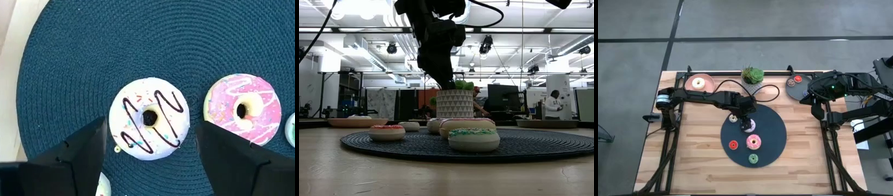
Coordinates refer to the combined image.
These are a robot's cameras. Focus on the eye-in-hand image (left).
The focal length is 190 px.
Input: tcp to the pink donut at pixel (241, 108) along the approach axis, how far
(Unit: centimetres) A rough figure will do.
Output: 9 centimetres
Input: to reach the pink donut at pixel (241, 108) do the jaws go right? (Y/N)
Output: Y
